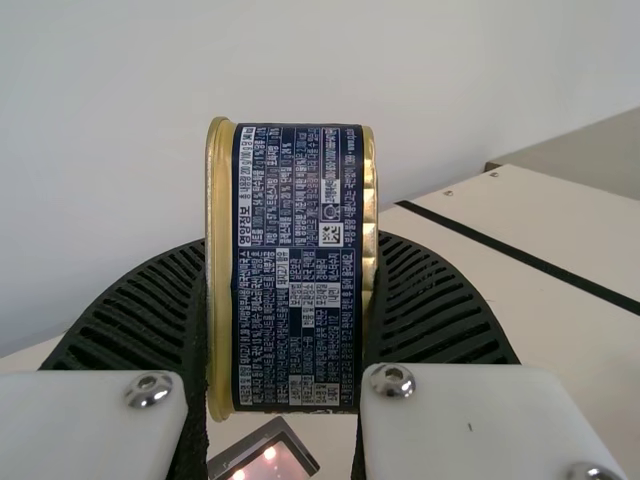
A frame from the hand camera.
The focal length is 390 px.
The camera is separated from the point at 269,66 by 47 cm.
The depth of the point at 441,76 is 64 cm.
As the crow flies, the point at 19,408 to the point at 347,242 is 7 cm.
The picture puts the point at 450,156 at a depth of 74 cm.
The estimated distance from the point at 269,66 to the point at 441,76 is 32 cm.
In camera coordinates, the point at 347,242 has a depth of 10 cm.
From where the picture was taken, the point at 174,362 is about 8 cm away.
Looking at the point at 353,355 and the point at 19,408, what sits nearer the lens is the point at 19,408.
